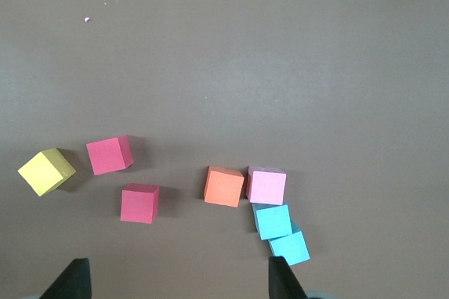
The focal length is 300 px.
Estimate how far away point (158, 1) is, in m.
0.57
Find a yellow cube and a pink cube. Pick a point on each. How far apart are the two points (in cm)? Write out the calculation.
Yellow cube: pixel (47, 169), depth: about 55.3 cm
Pink cube: pixel (110, 155), depth: about 54.7 cm
Offset in the image plane: about 12.0 cm
Depth offset = 55.3 - 54.7 = 0.6 cm
Total distance = sqrt(offset in the image plane^2 + depth offset^2) = sqrt(12.0^2 + 0.6^2) = 12.0 cm
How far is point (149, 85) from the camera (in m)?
0.59
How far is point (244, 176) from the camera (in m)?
0.61
